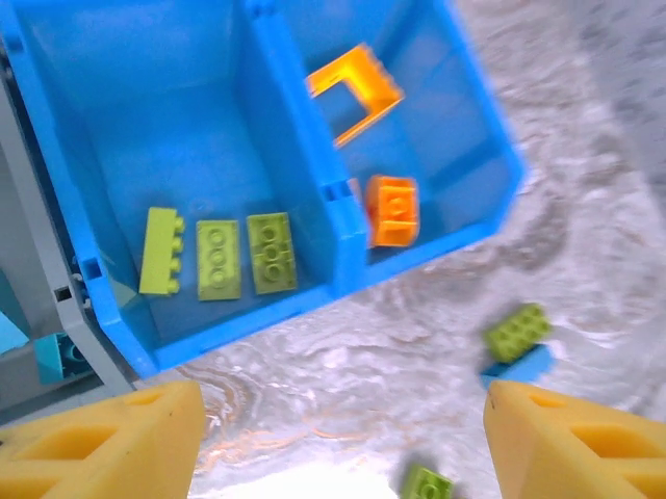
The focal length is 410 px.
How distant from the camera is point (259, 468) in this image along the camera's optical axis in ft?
1.046

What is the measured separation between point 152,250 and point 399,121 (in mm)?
263

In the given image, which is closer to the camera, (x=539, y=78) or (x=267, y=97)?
(x=267, y=97)

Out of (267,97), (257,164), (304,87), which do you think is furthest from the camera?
(257,164)

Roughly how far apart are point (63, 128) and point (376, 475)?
34.4 cm

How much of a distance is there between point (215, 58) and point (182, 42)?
0.116ft

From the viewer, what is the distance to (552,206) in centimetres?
45.5

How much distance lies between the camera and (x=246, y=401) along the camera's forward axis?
0.326 meters

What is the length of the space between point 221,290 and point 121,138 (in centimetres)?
15.2

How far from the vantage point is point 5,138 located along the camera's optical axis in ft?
0.690

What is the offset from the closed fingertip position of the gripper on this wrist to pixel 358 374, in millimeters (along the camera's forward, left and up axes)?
(263, -16, -74)

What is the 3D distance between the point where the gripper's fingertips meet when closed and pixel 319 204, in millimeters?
188

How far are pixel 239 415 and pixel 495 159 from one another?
0.288 metres

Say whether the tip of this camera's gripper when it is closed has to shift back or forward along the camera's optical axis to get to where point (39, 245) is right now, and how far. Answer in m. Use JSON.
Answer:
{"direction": "forward", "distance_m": 0.112}

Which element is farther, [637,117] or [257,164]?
[637,117]

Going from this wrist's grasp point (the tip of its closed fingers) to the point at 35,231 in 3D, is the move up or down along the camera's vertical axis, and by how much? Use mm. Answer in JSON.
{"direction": "up", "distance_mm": 45}

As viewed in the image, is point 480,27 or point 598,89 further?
point 598,89

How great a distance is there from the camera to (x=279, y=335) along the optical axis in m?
0.344

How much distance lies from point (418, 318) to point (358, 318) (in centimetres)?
6.0

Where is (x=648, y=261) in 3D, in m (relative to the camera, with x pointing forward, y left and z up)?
(0.480, -0.370, -0.013)

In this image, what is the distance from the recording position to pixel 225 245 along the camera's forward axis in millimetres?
330

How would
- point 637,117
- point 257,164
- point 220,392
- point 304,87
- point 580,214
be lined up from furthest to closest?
point 637,117, point 580,214, point 257,164, point 220,392, point 304,87

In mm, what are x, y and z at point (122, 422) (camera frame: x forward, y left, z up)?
(70, 37, -30)

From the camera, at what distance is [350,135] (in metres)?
0.379

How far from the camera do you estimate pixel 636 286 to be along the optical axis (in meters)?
0.467

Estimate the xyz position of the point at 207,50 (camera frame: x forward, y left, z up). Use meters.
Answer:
(0.322, 0.104, 0.159)

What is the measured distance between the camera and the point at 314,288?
0.304 m
